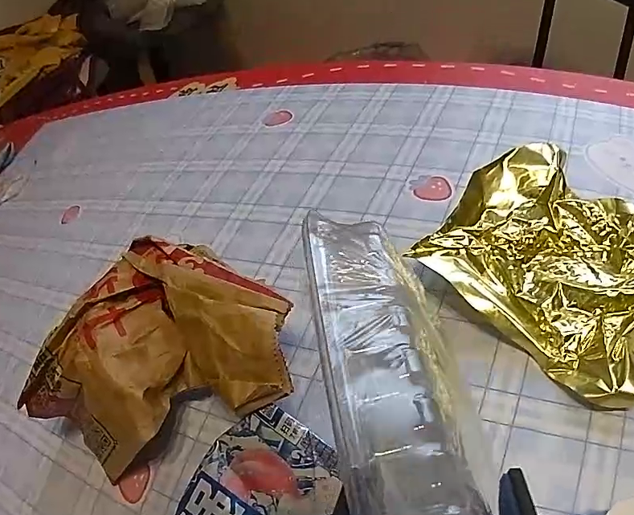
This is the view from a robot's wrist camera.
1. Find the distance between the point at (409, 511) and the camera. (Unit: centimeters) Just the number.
9.3
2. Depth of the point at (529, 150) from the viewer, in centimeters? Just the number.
25.6
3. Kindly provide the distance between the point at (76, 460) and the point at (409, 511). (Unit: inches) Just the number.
9.8
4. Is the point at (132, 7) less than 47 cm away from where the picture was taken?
no
